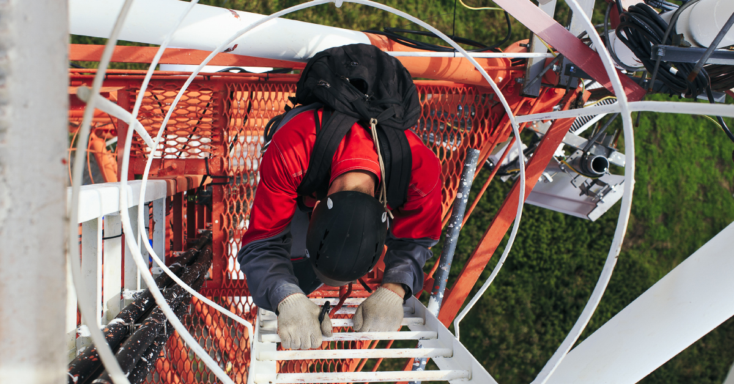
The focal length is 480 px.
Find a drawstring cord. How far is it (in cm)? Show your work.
Position in the image: (381, 167)
Opposite edges: (372, 118), (390, 218)
Size in pixels = √((390 - 372)² + (218 - 118)²) = 102 px
Physical size ≈ 27.8 cm
Distance from the camera = focal length · physical size / size in pixels = 480 · 27.8 / 102 = 130.8 cm
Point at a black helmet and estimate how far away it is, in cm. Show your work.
Position in the image: (345, 236)
Opposite edges: (326, 284), (364, 193)
Size in pixels = √((364 - 326)² + (284 - 193)²) = 99 px
Physical size ≈ 23.9 cm
Distance from the camera = focal length · physical size / size in pixels = 480 · 23.9 / 99 = 115.9 cm
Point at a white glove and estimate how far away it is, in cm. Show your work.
Position in the image: (301, 323)
Opposite edges: (285, 297), (315, 347)
Size in pixels = √((315 - 285)² + (347 - 297)²) = 58 px
Physical size ≈ 14.2 cm
Distance from the camera = focal length · physical size / size in pixels = 480 · 14.2 / 58 = 117.5 cm
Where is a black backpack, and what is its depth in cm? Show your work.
Position in the image: (355, 103)
Opposite edges: (340, 47), (392, 207)
Size in pixels = √((392 - 340)² + (207 - 47)²) = 168 px
Physical size ≈ 47.1 cm
Distance from the camera = focal length · physical size / size in pixels = 480 · 47.1 / 168 = 134.6 cm
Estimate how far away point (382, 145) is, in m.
1.311
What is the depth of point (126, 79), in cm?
168.3
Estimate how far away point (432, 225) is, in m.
1.408
